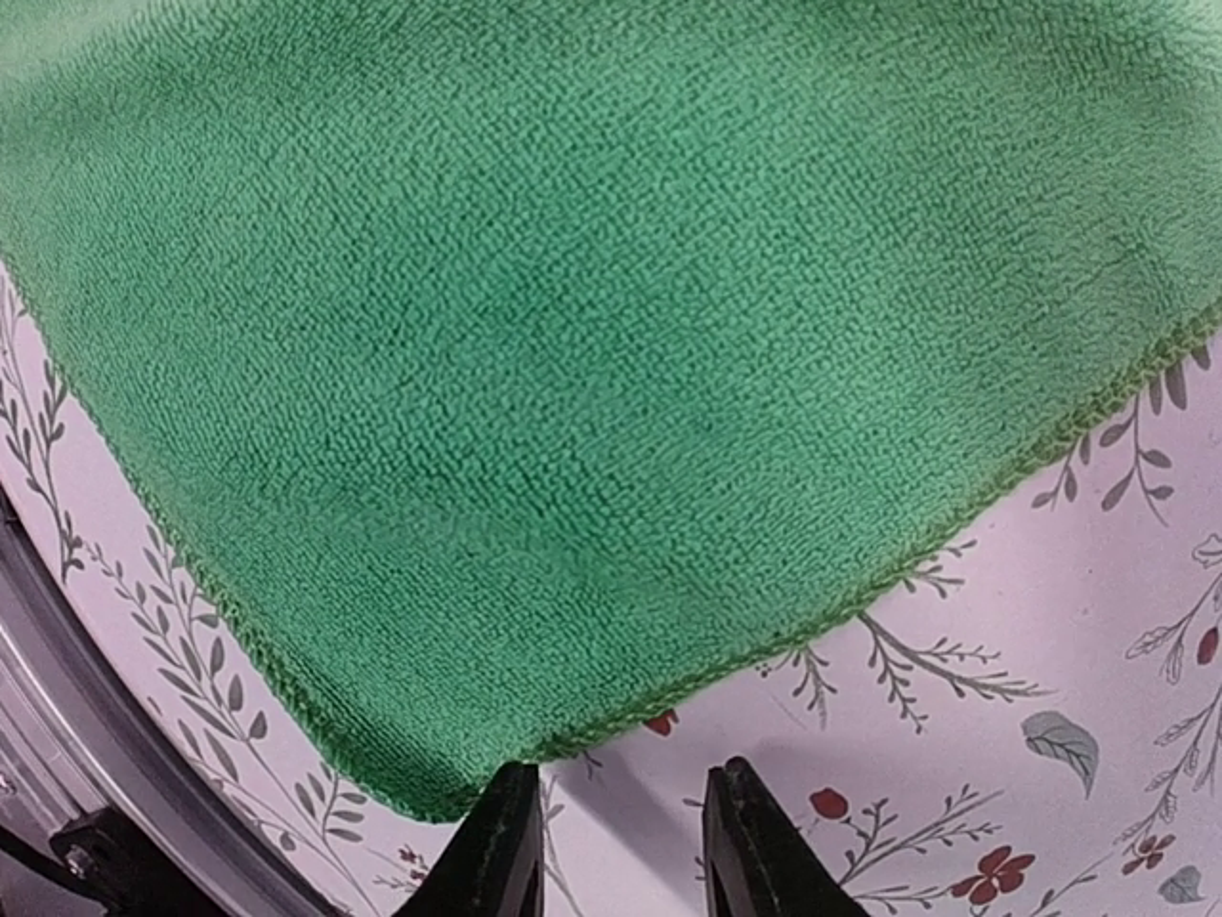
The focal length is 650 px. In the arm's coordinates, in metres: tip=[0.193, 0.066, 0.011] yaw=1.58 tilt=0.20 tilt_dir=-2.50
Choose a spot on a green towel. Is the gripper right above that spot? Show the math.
Green towel: pixel (541, 352)
Going straight down, the gripper lands at: (626, 762)
Offset right in the picture ≈ -0.008 m
Offset up in the picture ≈ 0.066 m
Picture right, in the arm's axes = (cos(yaw), sin(yaw)) = (cos(1.58), sin(1.58)) = (-0.009, 1.000)
Picture up, in the arm's axes = (-sin(yaw), cos(yaw)) = (-1.000, -0.009)
Move = offset right × picture right + offset up × picture up = -0.008 × (-0.009, 1.000) + 0.066 × (-1.000, -0.009) = (-0.066, -0.009) m
Target = tip + move = (0.193, 0.066) + (-0.066, -0.009) = (0.127, 0.057) m
Distance to move = √((-0.066)² + (-0.009)²) = 0.067 m
Lined up (within 0.02 m)? 0.067 ≥ 0.02, so no
